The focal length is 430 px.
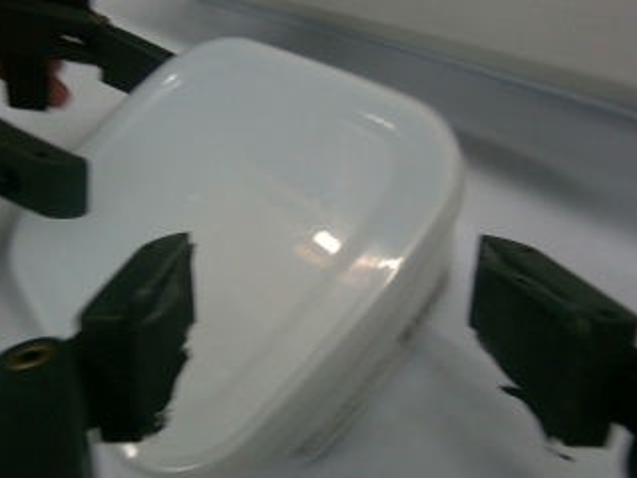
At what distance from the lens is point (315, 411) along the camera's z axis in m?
0.145

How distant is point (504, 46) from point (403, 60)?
50mm

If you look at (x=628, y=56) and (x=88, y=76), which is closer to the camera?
(x=628, y=56)

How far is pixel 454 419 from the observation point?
5.31 inches

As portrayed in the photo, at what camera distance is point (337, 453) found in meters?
0.140

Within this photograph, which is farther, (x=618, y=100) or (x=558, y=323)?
(x=618, y=100)

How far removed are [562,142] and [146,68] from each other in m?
0.173

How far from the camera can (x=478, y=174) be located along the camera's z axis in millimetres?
172

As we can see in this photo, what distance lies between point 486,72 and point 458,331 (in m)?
0.114

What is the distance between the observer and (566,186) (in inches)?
6.28

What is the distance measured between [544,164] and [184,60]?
15.4 centimetres

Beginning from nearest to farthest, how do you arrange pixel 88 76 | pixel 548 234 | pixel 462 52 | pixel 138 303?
pixel 138 303 < pixel 548 234 < pixel 462 52 < pixel 88 76

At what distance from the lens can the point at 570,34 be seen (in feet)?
0.561

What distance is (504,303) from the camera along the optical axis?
0.084 metres

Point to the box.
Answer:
(253, 247)

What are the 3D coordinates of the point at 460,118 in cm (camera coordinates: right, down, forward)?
(6.0, -5.1, 18.7)

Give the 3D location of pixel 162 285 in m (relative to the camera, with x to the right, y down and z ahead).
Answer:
(-0.029, 0.009, 0.078)

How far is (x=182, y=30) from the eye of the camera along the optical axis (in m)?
0.292
